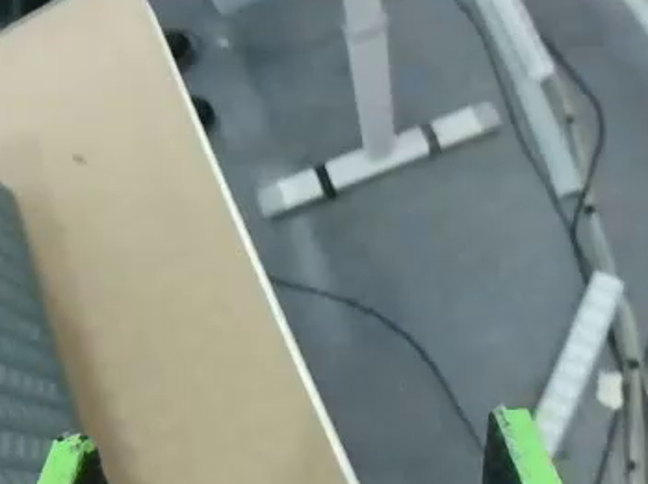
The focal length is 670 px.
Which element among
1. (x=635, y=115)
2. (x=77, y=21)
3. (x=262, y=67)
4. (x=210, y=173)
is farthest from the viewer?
(x=262, y=67)

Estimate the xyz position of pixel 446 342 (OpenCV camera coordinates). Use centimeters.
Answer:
(22.3, 18.1, 121.2)

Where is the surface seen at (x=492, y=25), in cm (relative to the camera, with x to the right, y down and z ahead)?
(37.7, -48.9, 143.8)

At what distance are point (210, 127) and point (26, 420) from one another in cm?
122.7

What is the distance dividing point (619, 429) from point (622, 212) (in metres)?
0.42

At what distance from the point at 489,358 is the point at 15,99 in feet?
3.21

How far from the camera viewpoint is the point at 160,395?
326mm

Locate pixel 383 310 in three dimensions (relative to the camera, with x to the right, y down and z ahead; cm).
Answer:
(11.0, 12.6, 124.8)

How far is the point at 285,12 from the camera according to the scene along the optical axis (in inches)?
60.23

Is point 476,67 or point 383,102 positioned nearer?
point 383,102

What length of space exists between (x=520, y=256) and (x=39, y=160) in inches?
40.20

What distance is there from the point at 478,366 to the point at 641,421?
32.4cm

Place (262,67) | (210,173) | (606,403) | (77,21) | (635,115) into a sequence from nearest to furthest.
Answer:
(210,173), (77,21), (606,403), (635,115), (262,67)

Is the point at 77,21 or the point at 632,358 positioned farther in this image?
the point at 632,358

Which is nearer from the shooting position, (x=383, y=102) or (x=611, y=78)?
(x=383, y=102)

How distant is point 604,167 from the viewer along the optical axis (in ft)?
4.21

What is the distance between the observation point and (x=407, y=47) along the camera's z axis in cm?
144.8

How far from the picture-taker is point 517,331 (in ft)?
3.93

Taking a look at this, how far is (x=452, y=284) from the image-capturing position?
1.25 m

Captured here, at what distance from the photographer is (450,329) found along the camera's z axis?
1219mm

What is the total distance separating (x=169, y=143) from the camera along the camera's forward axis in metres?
0.38

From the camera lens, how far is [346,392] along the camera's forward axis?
3.947ft

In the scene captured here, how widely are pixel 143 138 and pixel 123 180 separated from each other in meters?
0.03
